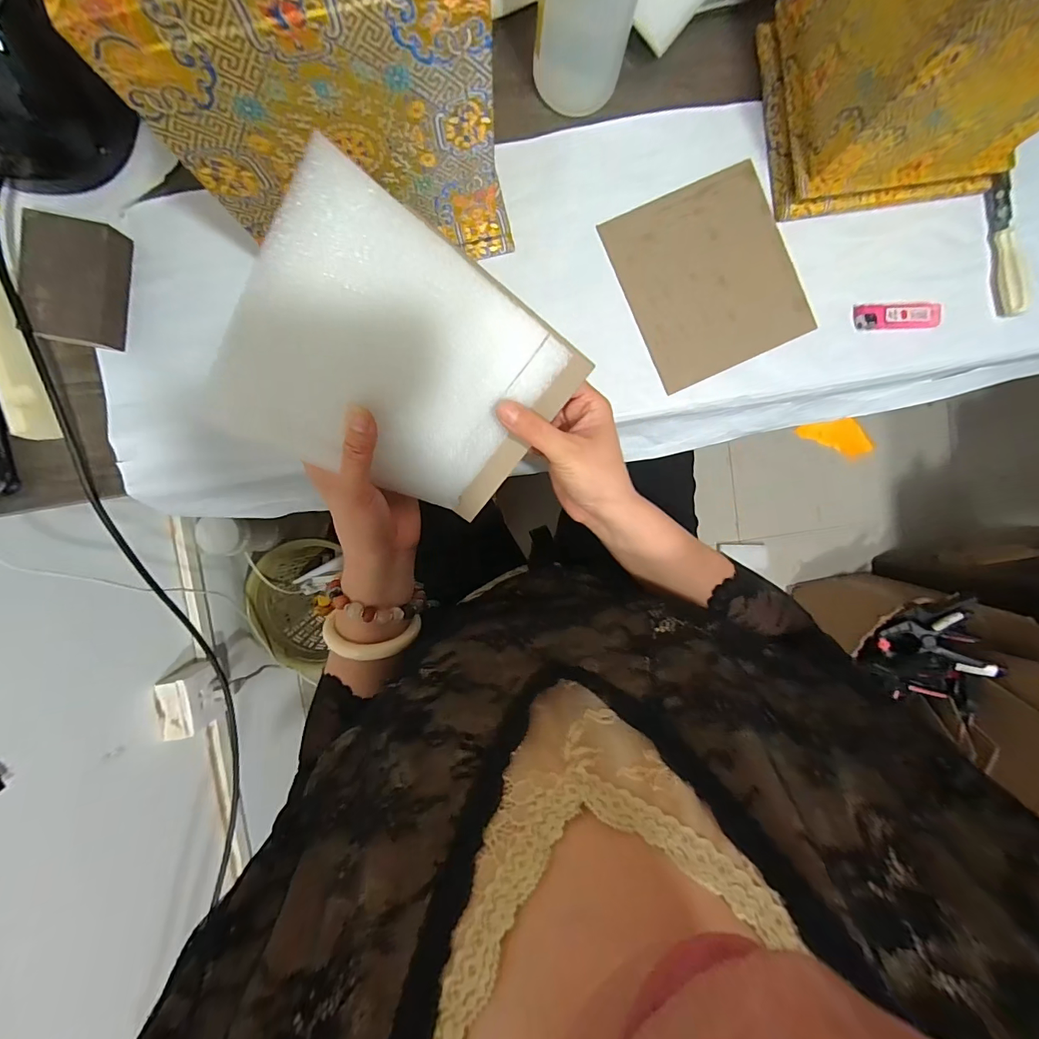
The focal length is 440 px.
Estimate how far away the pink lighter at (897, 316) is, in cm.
41.3
